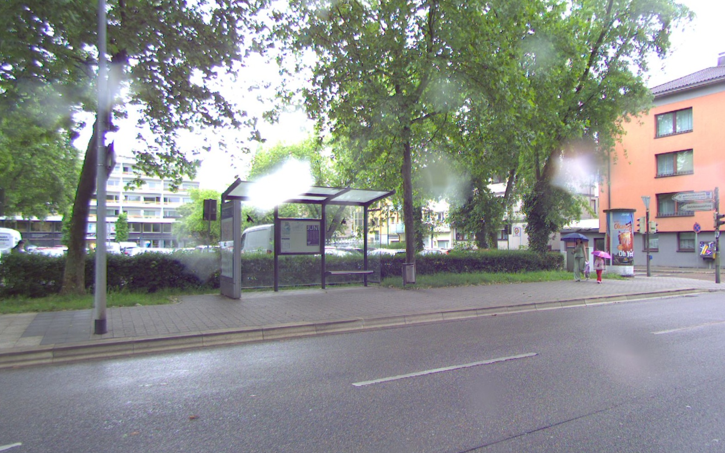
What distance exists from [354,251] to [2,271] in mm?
10435

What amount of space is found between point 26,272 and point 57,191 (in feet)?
154

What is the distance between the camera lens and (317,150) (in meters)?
45.5

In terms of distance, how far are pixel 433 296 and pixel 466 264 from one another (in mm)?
8209

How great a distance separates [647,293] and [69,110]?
24.8 m

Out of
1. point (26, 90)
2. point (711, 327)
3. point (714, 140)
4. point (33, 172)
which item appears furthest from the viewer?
point (33, 172)

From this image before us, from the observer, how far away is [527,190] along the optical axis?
21.4 m

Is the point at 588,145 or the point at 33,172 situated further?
the point at 33,172

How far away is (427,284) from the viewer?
544 inches

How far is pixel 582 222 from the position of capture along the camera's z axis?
123ft

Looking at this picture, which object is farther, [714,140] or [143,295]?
[714,140]

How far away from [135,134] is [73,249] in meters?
5.71

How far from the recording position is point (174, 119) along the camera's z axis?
46.0 ft

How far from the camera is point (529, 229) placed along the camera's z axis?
21832mm

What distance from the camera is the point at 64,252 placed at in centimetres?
1079

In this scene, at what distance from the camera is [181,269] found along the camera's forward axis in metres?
13.2

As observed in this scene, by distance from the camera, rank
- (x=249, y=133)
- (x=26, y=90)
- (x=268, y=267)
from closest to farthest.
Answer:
1. (x=26, y=90)
2. (x=249, y=133)
3. (x=268, y=267)

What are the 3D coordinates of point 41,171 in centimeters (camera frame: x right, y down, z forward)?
(-3586, -593, 5017)

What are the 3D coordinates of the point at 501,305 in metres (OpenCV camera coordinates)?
(3.32, 1.81, 10.66)

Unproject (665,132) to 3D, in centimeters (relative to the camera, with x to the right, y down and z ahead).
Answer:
(2156, -644, 3208)

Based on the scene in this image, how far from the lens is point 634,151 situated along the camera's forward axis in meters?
33.7

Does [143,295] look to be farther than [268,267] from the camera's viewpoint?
No

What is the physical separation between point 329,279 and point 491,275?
5698mm
